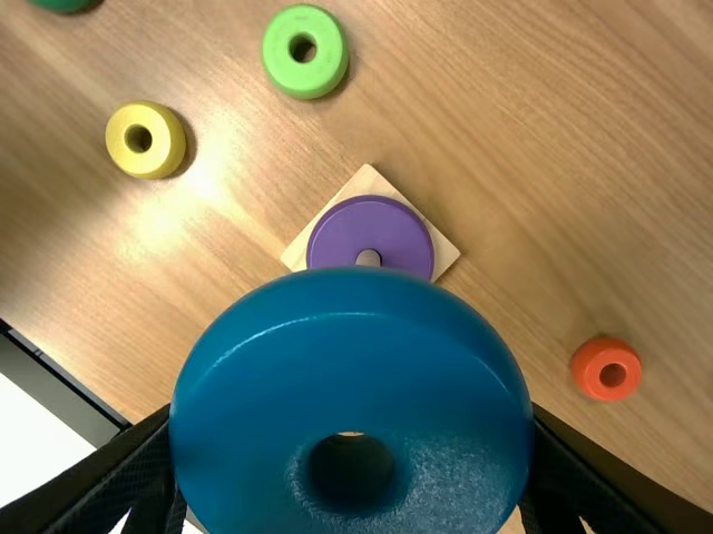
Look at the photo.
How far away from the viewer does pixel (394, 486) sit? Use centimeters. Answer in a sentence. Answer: The estimated depth of pixel (394, 486) from the camera is 7.9 centimeters.
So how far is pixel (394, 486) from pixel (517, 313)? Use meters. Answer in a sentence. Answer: The distance from pixel (394, 486) to pixel (517, 313) is 0.245 meters.
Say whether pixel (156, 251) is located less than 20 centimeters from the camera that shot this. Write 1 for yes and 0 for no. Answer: 0
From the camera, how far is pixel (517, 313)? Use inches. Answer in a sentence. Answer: Measured from the camera, pixel (517, 313) is 11.8 inches away.
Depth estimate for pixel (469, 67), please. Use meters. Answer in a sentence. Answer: The range from the camera to pixel (469, 67) is 0.269 meters.
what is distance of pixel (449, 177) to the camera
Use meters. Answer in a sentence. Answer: Measured from the camera, pixel (449, 177) is 0.283 meters away.
